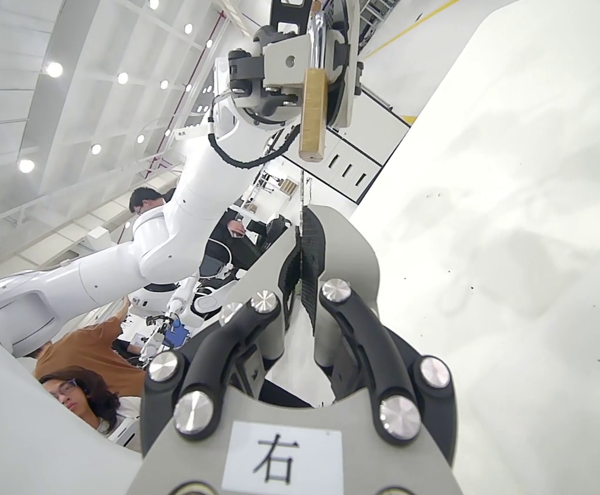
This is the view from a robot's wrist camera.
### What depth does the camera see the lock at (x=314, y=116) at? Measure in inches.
The lock at (x=314, y=116) is at a depth of 4.5 inches.

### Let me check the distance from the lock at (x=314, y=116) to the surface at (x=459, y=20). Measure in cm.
From the lock at (x=314, y=116) to the surface at (x=459, y=20) it is 343.6 centimeters.

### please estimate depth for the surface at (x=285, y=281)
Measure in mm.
The surface at (x=285, y=281) sits 100 millimeters from the camera.

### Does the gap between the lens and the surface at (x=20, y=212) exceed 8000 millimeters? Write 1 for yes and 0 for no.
0

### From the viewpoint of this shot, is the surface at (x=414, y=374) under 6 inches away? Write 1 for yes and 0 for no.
1

